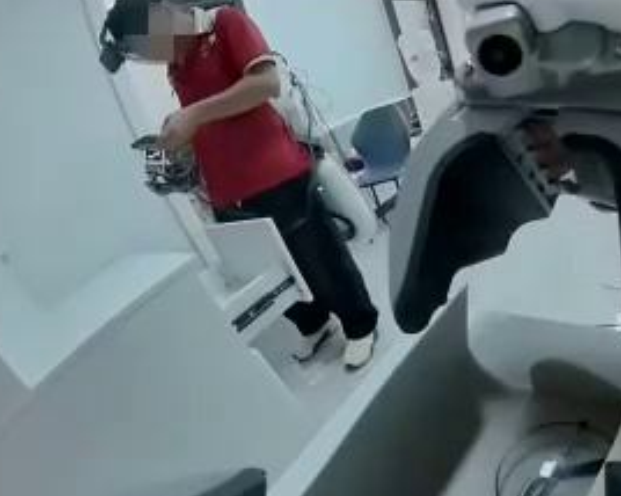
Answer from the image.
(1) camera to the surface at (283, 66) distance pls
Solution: About 126.6 cm.
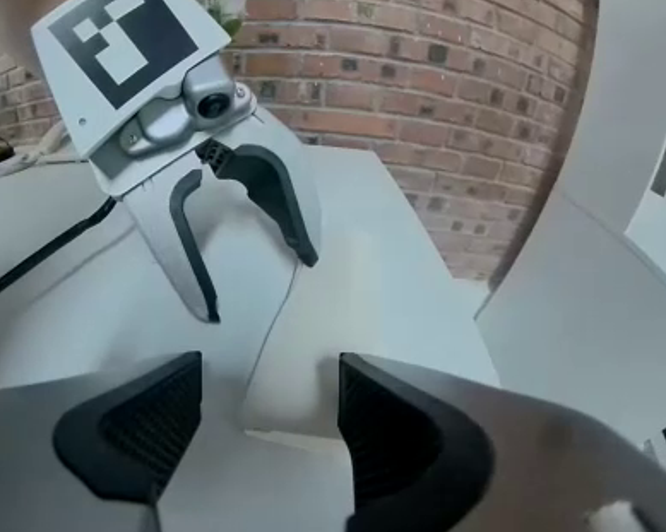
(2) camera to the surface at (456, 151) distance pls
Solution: About 59.9 cm.
